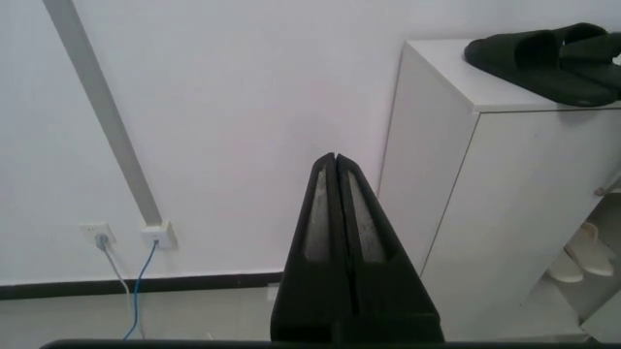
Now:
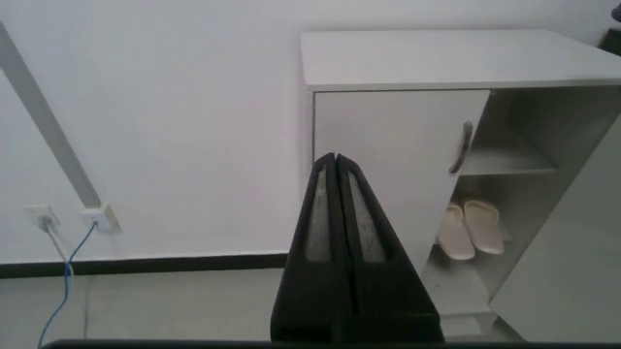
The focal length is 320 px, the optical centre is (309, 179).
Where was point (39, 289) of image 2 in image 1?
[92, 308]
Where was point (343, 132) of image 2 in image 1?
[497, 156]
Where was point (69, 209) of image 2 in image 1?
[129, 228]
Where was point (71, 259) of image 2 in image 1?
[128, 277]
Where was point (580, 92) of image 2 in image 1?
out of view
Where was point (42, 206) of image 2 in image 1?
[100, 224]
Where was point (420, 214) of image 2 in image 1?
[545, 239]
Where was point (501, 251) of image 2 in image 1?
[611, 273]
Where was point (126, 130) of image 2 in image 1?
[200, 145]
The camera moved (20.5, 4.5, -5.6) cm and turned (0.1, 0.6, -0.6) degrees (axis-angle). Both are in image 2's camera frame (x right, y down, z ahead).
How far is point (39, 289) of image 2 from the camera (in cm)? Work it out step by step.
In image 1: (92, 308)
Lens distortion: small
Without the rotation = (92, 308) rotated by (-0.1, -0.6, 0.6) degrees = (86, 307)
Disparity in x = 86 − 39 = 47 px
Pixels from centre = 86 − 309 = -223 px
Depth = (focal length × move right − pixels from centre × move ahead) ÷ disparity = (320 × 20.5 − (-223) × (-5.6)) ÷ 47 = (6560 − 1248.8) ÷ 47 = 5311.2 ÷ 47 = 113.0 cm
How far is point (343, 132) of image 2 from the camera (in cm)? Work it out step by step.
In image 1: (497, 156)
Lens distortion: small
Without the rotation = (497, 156) rotated by (-0.1, -0.6, 0.6) degrees = (493, 159)
Disparity in x = 493 − 343 = 150 px
Pixels from centre = 493 − 309 = 184 px
Depth = (focal length × move right − pixels from centre × move ahead) ÷ disparity = (320 × 20.5 − 184 × (-5.6)) ÷ 150 = (6560 − (-1030.4)) ÷ 150 = 7590.4 ÷ 150 = 50.6 cm
